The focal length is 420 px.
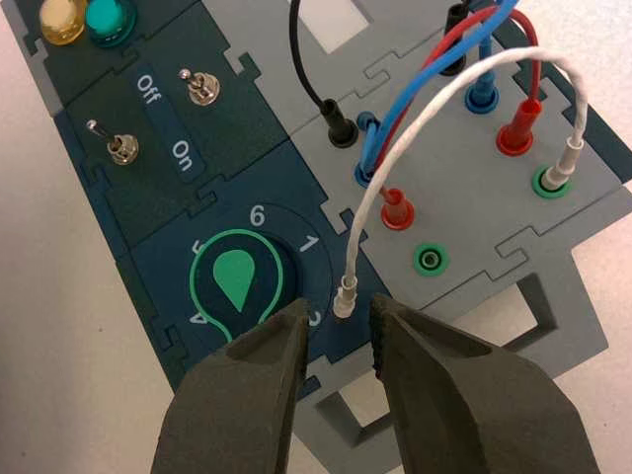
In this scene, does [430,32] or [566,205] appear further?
[430,32]

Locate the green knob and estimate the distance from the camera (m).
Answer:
(236, 279), 0.172 m

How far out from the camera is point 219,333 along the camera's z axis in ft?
0.626

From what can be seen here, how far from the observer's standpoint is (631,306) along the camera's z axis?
8.95 inches

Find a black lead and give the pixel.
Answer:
(301, 70)

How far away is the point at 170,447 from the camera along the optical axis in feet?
0.225

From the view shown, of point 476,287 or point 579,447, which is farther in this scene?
point 476,287

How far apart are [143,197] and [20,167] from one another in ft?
0.714

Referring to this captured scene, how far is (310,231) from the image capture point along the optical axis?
188mm

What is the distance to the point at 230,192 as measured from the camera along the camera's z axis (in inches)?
7.93

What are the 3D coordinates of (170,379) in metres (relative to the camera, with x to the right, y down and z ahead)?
(-0.067, 0.066, 0.195)

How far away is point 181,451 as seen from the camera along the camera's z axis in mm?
69

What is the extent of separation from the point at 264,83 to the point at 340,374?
0.463 feet

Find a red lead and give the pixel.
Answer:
[533,70]

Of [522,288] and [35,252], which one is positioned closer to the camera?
[522,288]

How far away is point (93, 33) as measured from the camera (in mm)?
231

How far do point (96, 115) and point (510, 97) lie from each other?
21.0 centimetres

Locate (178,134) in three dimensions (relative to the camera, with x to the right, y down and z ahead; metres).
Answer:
(-0.070, -0.052, 0.214)

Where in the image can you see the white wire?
(422, 117)

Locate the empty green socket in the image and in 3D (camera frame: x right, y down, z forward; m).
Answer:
(432, 259), at (0.048, 0.009, 0.174)

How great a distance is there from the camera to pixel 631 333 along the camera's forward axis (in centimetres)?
22.5

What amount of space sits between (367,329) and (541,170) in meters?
0.095
